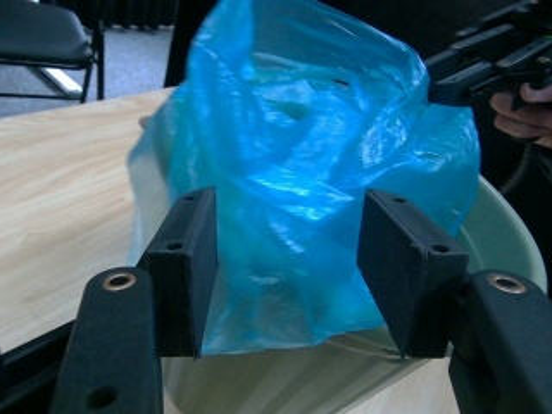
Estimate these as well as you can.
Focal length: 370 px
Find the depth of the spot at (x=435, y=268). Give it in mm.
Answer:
75 mm.
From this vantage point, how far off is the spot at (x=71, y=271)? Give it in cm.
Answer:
31.5 cm.
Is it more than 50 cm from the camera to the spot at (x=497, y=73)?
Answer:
No.
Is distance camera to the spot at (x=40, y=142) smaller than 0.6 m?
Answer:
Yes.
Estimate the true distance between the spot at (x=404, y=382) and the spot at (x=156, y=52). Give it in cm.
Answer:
236.1 cm.
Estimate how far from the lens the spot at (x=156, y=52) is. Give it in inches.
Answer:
88.6 in.
